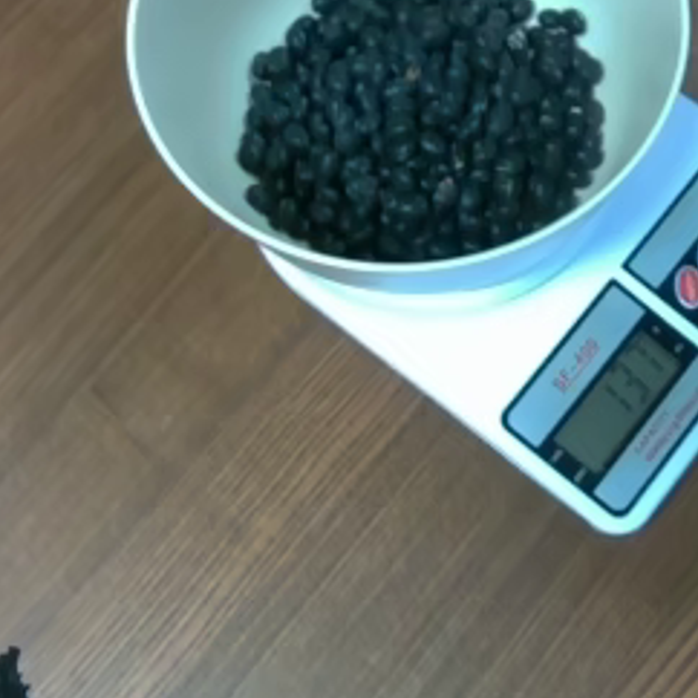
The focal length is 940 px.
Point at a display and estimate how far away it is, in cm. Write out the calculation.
Location: (621, 396)
Opposite edges: (576, 456), (662, 344)
Size in the image = sqrt((662 - 576)^2 + (456 - 344)^2) = 141 px
True size ≈ 5.1 cm
Distance from the camera = focal length * true size / size in the image = 940 * 5.1 / 141 = 34.0 cm
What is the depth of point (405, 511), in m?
0.34
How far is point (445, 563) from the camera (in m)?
0.34
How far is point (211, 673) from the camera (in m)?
0.33
